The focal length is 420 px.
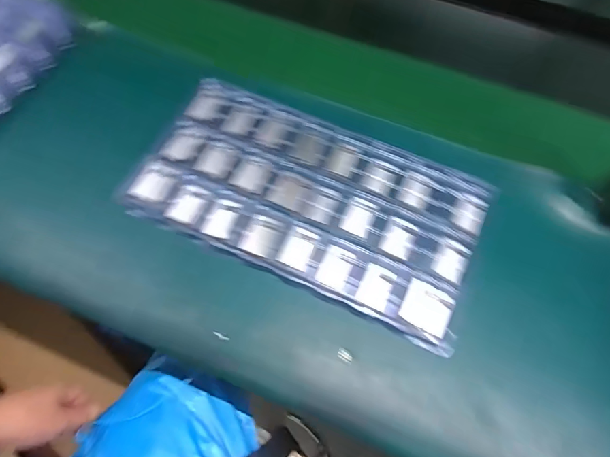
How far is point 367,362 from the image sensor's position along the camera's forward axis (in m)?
0.412

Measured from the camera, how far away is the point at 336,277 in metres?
0.438

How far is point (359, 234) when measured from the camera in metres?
0.460

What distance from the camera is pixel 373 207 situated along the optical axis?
18.67 inches

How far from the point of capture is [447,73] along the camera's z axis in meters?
0.652

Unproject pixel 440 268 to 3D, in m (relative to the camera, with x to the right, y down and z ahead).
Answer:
(0.145, 0.044, 0.446)

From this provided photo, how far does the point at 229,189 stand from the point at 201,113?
0.116 m

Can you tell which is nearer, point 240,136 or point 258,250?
point 258,250

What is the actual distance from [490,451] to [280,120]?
1.376ft

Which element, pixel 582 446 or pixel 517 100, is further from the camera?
pixel 517 100

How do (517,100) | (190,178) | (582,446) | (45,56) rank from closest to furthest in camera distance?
(582,446) < (190,178) < (45,56) < (517,100)

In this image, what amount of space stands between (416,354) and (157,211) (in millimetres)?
317

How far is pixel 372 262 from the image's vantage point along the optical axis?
0.446m

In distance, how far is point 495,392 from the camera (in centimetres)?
39.7

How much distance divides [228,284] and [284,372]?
10.6cm

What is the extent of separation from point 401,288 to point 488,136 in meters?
0.330

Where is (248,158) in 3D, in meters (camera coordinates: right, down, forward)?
(-0.068, -0.083, 0.500)

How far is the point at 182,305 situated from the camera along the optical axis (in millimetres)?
429

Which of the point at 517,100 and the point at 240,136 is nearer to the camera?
the point at 240,136

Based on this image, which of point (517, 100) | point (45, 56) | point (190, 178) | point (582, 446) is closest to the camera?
point (582, 446)

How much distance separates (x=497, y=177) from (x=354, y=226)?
0.185 m

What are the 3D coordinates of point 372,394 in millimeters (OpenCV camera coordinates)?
(65, 161, 405)

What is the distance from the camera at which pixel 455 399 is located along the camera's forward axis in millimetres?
399
